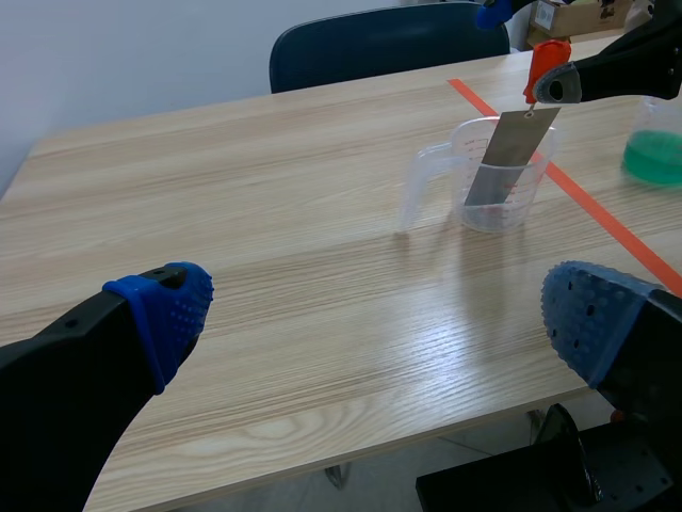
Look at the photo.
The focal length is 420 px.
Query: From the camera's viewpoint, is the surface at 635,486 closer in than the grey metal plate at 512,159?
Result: No
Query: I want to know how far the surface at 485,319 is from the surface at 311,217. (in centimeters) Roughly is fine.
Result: roughly 21 cm
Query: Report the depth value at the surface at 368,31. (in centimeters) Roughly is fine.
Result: It's about 72 cm away.
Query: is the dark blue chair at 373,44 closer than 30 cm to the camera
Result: No
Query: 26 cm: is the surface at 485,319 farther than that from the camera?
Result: Yes
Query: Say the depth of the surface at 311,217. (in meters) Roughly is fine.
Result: About 0.46 m.
